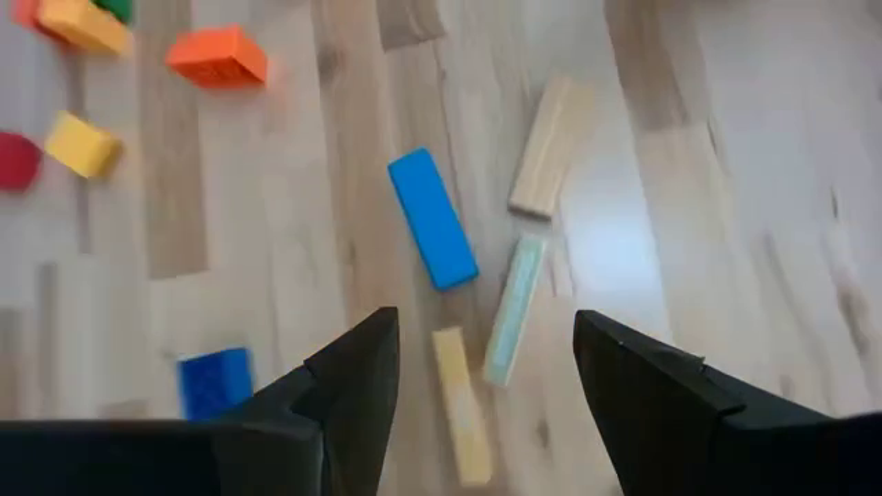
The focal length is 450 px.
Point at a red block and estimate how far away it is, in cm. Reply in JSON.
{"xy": [19, 152], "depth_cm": 30.4}
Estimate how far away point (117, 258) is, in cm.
29.8
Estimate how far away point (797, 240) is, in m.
0.221
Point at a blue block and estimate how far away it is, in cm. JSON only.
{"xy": [436, 229], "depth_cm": 24.4}
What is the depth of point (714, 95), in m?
0.237
